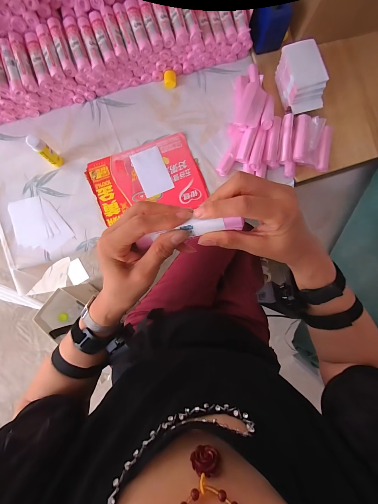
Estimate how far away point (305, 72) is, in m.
0.560
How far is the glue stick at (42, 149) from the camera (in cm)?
55.1
